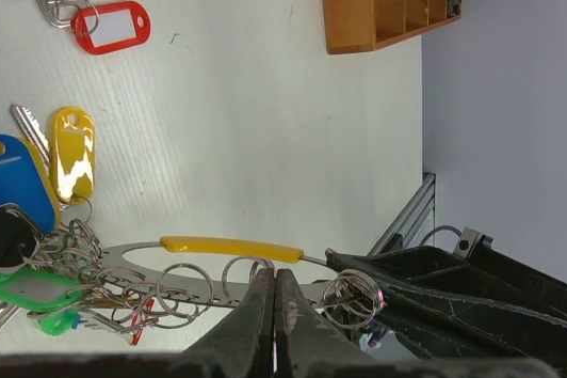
**To switch this shot from landscape to portrait, suppose you rotate it a quarter turn to the right, clockwise. Would the green tag @ column 35, row 290 then sit below or above the yellow handle?**
above

**If pixel rows were numbered from the bottom of the photo upward, which of the yellow handle or the red tag @ column 123, row 27 would sit on a higher-numbered row?**
the red tag

**If someone blew on the yellow handle from the side facing the middle of the photo, which way would it drift in the image, left or right?**
left

**Sideways bump of the green tag @ column 35, row 290 with the gripper: leading edge is right or left, camera view?**
left

**A scan reads the image's pixels row by row starting from the bottom. Which does it reach first, the red tag @ column 123, row 27 or the yellow handle?**
the yellow handle

